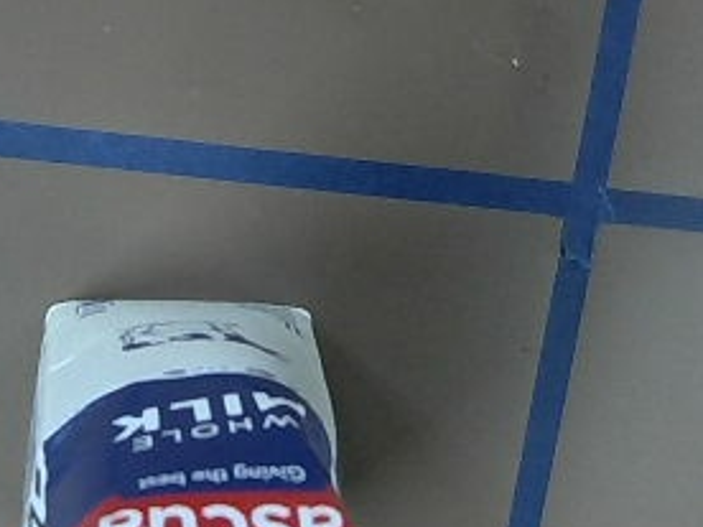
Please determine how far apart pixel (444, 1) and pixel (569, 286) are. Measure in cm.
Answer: Estimated: 9.0 centimeters.
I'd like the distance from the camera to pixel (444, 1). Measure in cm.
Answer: 32.2 centimeters.
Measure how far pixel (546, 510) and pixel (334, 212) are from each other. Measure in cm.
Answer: Around 11.4 centimeters.
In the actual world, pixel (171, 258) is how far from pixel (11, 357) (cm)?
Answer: Close to 5.4 centimeters.
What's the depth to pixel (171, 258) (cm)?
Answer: Its depth is about 32.7 centimeters.
